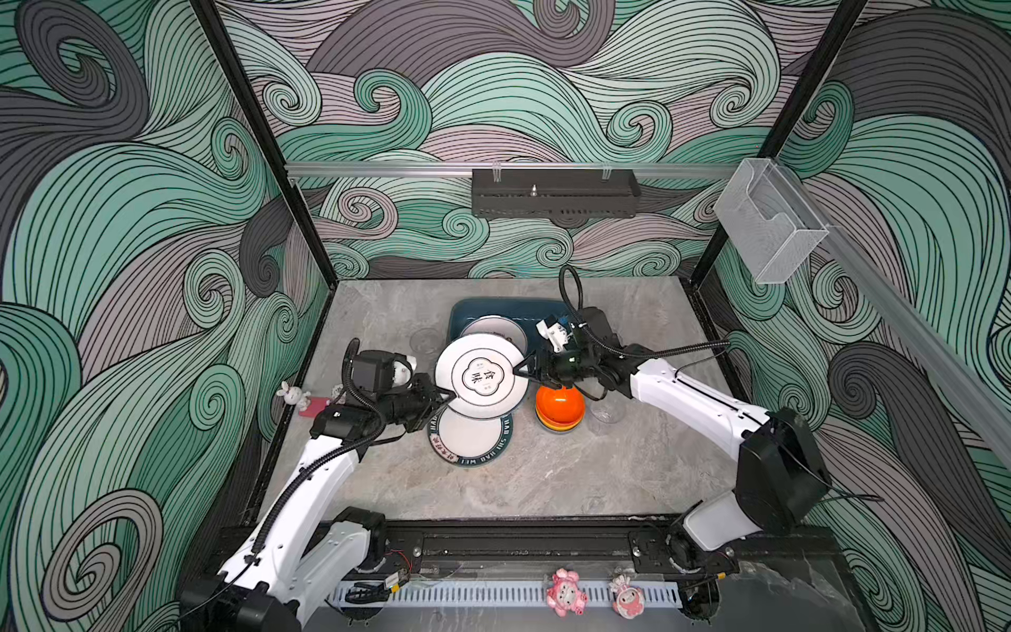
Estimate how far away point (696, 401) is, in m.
0.52
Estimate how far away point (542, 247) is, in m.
1.21
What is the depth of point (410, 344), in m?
0.98
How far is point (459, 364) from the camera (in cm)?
81.9
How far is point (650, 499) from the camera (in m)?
0.82
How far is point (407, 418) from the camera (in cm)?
67.1
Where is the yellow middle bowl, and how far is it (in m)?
(555, 427), 0.862 m
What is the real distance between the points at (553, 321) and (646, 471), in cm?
40.9
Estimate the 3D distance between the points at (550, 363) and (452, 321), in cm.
39.9
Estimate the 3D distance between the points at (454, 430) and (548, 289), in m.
0.56
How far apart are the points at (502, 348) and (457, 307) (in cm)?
29.2
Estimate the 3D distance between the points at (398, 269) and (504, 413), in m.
0.69
